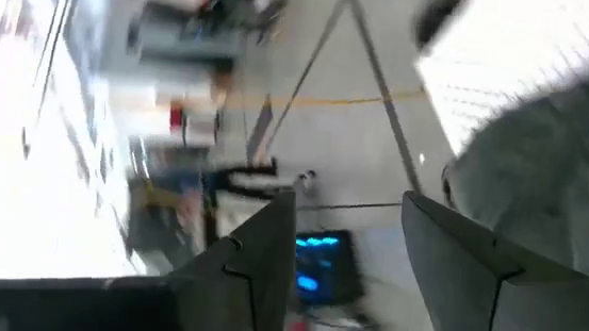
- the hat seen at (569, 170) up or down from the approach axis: down
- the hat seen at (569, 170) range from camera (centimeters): 18.8
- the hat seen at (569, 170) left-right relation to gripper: right
